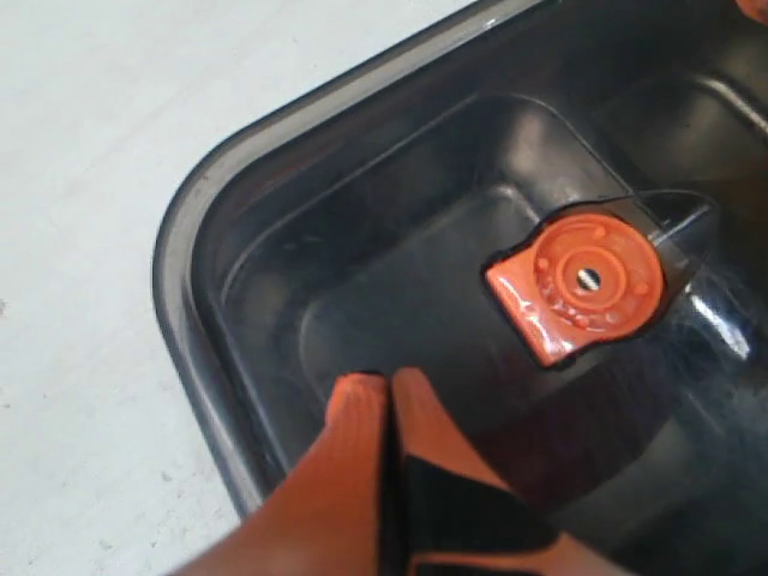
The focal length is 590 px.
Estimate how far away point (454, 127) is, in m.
0.18
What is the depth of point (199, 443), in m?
0.20
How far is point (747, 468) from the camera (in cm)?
17.8
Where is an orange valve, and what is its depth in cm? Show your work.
Pixel: (585, 287)
Endpoints: (519, 327), (647, 240)
Apparent size = √((647 - 519)² + (327 - 240)²) = 155 px
Real size ≈ 3.6 cm
Distance = focal length × real size / apparent size = 590 × 3.6 / 155 = 13.7 cm
